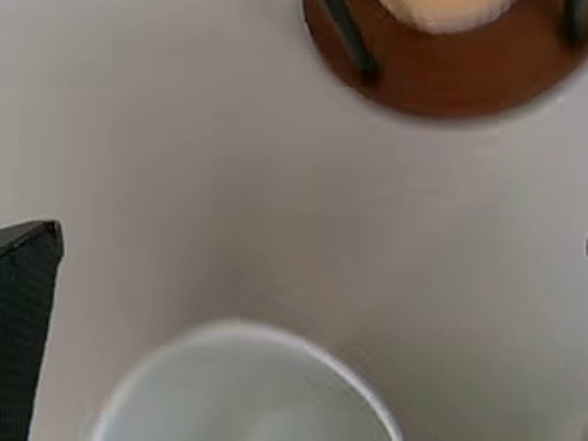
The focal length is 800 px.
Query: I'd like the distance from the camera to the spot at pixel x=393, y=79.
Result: I'd say 26.0 cm.
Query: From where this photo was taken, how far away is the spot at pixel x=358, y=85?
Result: Approximately 26.5 cm.
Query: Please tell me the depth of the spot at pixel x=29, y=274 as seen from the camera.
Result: It's about 9.0 cm away.
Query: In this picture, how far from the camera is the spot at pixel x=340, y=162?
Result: That's 26.7 cm.
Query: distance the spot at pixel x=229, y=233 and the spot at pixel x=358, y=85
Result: That's roughly 6.6 cm.
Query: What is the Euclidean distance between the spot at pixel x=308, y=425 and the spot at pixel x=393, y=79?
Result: Somewhere around 11.3 cm.
